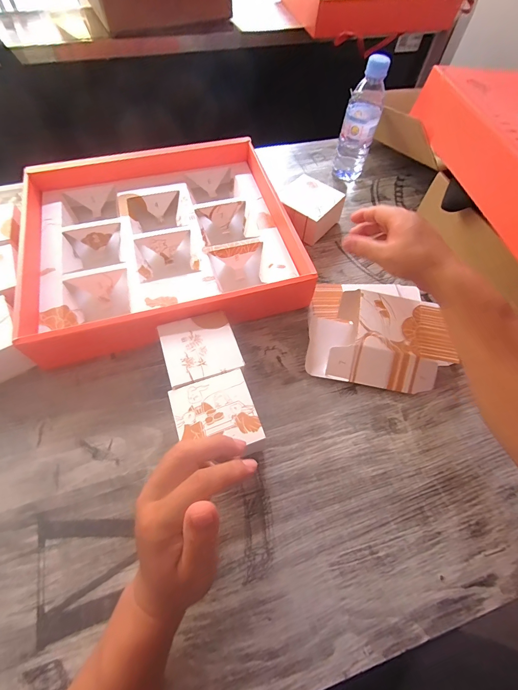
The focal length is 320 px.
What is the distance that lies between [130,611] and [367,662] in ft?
0.73

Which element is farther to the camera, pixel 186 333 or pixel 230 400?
pixel 186 333

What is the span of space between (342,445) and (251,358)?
15.9 cm

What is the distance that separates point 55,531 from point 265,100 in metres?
1.08

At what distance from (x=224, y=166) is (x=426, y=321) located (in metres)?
0.44

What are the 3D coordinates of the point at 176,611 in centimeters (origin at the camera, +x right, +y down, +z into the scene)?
(-6.4, 20.6, 24.5)

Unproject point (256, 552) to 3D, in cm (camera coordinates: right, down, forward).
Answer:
(-0.3, 21.5, 32.9)

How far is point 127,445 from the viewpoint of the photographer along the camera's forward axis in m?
0.37

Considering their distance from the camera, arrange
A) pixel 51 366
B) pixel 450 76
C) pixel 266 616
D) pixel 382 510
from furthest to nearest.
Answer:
pixel 450 76 → pixel 51 366 → pixel 382 510 → pixel 266 616

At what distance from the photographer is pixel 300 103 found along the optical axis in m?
0.88

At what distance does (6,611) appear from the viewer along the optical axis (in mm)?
298

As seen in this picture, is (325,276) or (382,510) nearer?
(382,510)

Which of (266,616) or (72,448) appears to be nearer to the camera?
(266,616)

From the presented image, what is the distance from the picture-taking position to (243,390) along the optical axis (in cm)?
35.7

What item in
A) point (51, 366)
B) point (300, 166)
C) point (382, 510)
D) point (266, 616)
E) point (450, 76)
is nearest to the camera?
point (266, 616)

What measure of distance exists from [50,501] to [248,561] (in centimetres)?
22.1

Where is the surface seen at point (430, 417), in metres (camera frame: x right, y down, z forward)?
(0.219, 0.092, 0.404)

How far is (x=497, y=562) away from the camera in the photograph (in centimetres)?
33.4

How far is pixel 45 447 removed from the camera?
0.37m

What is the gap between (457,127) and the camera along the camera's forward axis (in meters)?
0.44

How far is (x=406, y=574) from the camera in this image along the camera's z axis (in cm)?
32.4

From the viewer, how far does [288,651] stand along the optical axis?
0.966ft

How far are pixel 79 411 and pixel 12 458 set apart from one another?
83 mm
